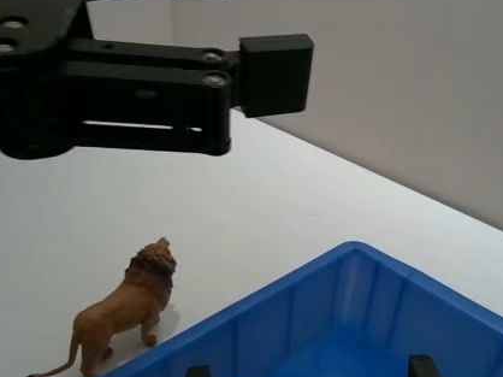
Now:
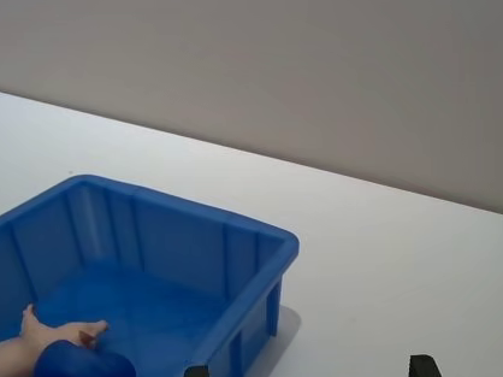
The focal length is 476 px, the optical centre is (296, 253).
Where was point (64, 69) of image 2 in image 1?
[319, 107]
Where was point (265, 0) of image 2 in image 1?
out of view
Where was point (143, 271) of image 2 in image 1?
[388, 348]
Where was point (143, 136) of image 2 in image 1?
[383, 187]
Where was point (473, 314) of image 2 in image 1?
out of view
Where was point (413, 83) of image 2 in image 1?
out of view
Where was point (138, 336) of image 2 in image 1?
out of view
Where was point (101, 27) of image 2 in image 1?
[369, 75]
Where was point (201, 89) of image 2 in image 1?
[456, 152]
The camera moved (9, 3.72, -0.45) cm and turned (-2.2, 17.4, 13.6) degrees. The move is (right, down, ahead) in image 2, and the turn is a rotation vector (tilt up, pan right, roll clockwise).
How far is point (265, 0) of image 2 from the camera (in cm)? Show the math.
Same point in image 1: out of view, so can't triangulate
Depth by eye ≈ 46.1 cm
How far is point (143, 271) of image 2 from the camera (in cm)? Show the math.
Same point in image 1: (388, 348)
Lens distortion: small
Without the rotation = (388, 348) rotated by (2.2, -17.4, -13.6) degrees = (260, 321)
Shift in x = 260 - 143 = 117 px
Pixels from centre = 260 - 296 = -36 px
Depth = (focal length × move right - pixels from centre × move ahead) / shift = (476 × 9 - (-36) × (-0.45)) / 117 = (4284 - 16.2) / 117 = 4267.8 / 117 = 36.5 cm
